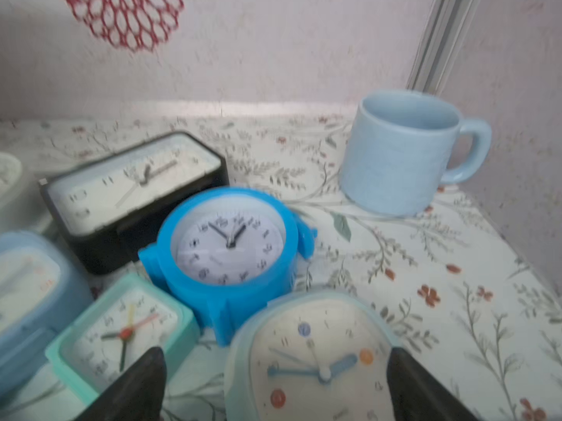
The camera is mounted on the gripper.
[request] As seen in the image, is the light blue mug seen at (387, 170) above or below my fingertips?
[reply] above
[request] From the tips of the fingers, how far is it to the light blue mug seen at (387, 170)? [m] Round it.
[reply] 0.20
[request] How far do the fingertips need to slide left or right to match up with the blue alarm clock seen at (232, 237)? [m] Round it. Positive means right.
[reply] -0.04
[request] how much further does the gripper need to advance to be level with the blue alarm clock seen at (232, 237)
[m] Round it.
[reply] 0.12
